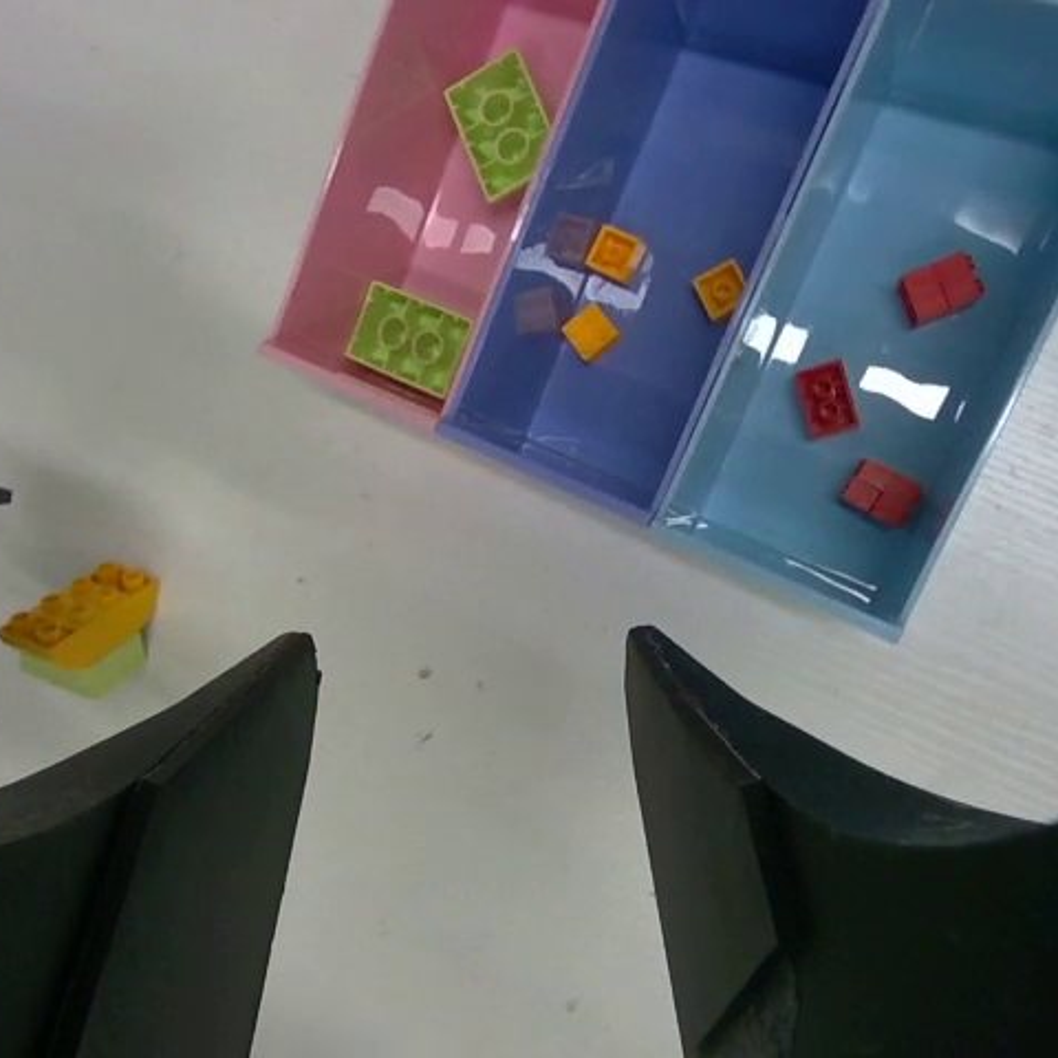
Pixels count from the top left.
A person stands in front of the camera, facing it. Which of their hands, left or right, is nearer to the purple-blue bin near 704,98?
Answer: Left
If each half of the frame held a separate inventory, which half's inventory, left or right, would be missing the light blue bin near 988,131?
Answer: Left
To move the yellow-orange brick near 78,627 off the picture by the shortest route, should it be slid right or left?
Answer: Left
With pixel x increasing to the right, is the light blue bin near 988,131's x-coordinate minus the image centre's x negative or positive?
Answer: Positive
